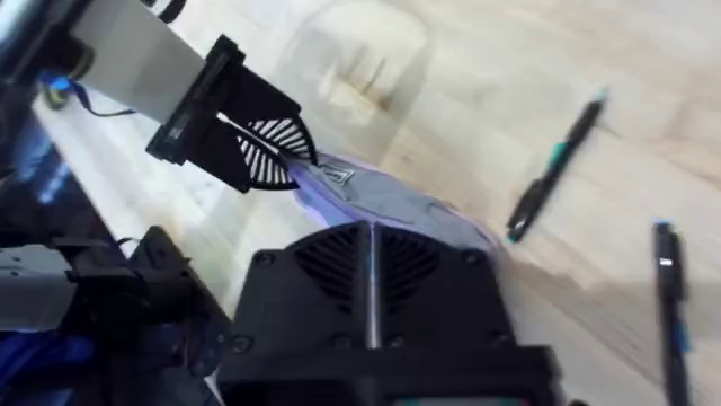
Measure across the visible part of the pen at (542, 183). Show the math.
Real size ≈ 14.5 cm
Opposite edges: (508, 239), (603, 88)
Apparent size = sqrt((603 - 508)^2 + (239 - 88)^2) = 178 px
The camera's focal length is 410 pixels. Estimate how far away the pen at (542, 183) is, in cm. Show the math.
Depth = focal length * real size / apparent size = 410 * 14.5 / 178 = 33.4 cm
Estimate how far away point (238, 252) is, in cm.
48.1
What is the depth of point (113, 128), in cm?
63.4
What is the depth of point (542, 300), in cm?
33.1
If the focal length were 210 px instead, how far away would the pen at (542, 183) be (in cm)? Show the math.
Depth = focal length * real size / apparent size = 210 * 14.5 / 178 = 17.1 cm
